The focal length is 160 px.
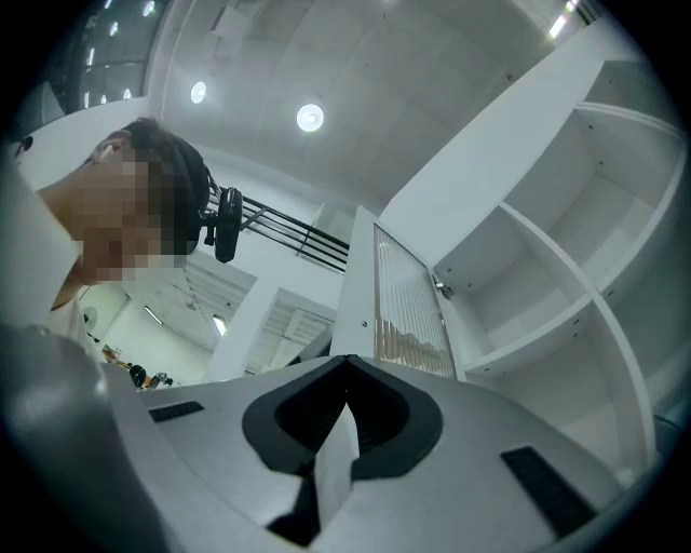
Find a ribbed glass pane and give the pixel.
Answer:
(404, 313)

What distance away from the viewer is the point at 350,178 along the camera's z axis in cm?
383.8

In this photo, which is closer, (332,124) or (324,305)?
(324,305)

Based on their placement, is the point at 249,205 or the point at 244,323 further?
the point at 249,205

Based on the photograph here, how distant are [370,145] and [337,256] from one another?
303.7cm

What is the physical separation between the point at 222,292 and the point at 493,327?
273.0cm

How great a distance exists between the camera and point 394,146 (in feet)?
10.63

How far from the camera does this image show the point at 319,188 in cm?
320.3

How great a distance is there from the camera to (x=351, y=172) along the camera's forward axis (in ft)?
12.25

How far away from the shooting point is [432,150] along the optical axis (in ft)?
10.35

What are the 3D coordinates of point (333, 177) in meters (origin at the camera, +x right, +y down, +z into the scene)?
(-0.366, -2.498, 3.840)

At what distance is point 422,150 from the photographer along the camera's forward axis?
125.96 inches

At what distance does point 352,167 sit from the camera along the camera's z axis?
3.66m

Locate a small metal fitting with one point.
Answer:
(441, 285)

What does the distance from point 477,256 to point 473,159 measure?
0.88m

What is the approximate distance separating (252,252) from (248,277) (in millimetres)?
274

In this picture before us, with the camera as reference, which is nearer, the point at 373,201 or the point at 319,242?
the point at 319,242

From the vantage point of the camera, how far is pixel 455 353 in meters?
0.27

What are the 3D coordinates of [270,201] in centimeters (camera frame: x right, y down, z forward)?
(-145.3, -138.3, 277.2)
